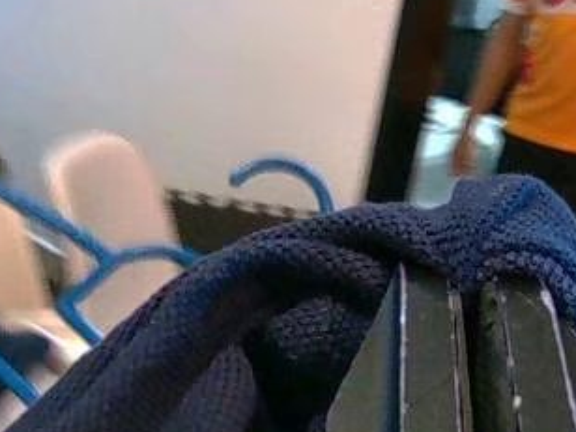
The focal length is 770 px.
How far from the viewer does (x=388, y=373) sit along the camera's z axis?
7.6 centimetres

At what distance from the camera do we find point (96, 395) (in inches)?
4.08

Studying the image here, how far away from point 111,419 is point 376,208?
4.2 centimetres

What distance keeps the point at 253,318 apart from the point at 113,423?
0.02 m

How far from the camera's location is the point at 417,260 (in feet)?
0.30

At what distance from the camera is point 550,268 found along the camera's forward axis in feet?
0.28

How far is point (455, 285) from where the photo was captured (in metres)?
0.09

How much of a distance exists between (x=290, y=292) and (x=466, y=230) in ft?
0.09

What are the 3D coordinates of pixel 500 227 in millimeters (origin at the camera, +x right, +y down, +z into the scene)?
(26, 2, 93)

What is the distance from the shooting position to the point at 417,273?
89 mm

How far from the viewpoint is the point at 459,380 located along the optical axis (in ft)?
0.24

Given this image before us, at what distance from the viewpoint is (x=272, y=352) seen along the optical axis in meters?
0.11

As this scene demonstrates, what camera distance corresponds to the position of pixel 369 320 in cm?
10.1

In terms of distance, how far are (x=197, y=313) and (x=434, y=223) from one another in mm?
34

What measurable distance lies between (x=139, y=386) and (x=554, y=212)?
0.06m

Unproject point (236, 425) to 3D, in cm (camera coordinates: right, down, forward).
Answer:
(-0.6, 2.7, 10.4)

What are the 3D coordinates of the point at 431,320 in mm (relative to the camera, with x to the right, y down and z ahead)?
(15, 11, 81)
